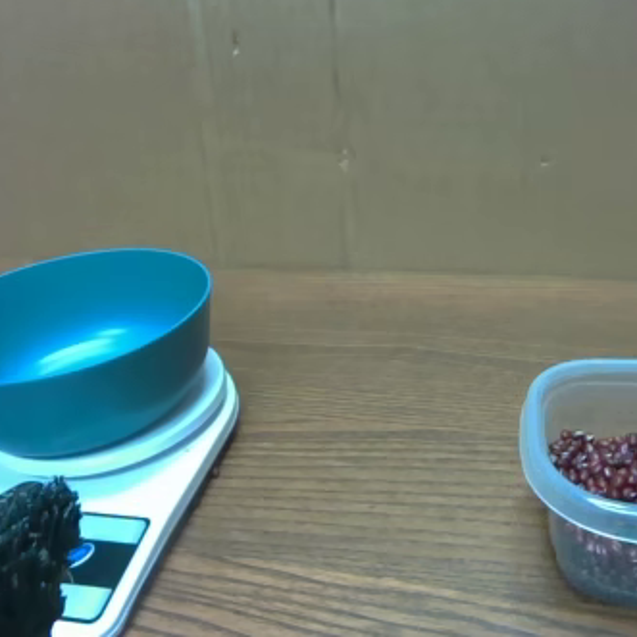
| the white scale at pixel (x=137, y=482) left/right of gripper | Left. |
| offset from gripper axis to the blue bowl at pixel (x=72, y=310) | Left 22 centimeters, then down 12 centimeters. |
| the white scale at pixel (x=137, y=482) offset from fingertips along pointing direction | 19 centimeters. |
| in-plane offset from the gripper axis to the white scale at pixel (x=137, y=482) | Left 14 centimeters, then down 17 centimeters. |
